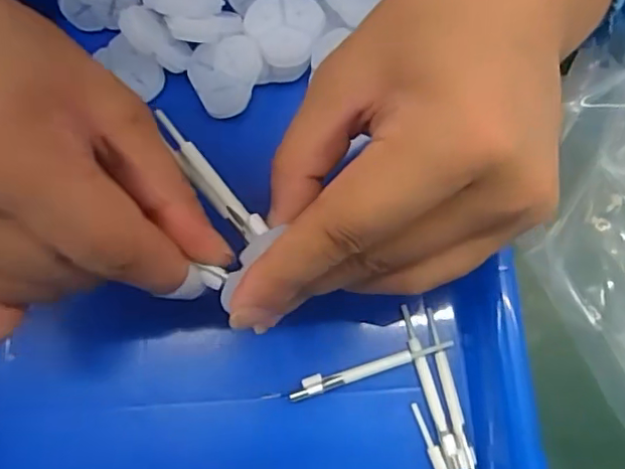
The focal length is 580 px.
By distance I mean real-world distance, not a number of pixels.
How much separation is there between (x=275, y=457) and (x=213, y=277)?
0.093 meters

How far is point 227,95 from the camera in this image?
10.57 inches

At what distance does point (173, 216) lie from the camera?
19.6 centimetres

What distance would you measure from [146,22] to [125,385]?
0.555 feet

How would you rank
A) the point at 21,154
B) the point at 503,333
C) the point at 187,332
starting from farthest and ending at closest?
the point at 187,332 > the point at 503,333 > the point at 21,154

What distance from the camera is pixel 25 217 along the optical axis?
0.162m

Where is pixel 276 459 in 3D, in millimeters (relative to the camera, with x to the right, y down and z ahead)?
(-15, 96, 249)

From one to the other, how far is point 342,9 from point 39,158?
0.171 metres

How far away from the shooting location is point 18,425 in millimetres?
254

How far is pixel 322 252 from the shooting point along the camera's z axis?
6.82 inches

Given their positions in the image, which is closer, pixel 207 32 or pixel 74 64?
pixel 74 64

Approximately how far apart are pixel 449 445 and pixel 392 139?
0.447ft

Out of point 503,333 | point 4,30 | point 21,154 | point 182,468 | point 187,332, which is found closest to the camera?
point 21,154

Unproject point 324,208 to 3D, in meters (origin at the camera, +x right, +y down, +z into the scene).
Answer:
(0.004, -0.008, 0.172)

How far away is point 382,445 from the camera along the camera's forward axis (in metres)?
0.243

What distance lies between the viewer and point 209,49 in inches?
10.78

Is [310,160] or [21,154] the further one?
[310,160]

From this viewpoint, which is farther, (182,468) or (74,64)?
(182,468)

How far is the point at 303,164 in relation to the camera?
0.652 feet

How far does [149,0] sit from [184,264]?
146 mm

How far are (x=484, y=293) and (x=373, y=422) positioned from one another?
71mm

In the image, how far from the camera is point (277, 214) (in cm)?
20.3

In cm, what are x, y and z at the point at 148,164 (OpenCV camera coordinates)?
(-5.5, -2.4, 19.6)
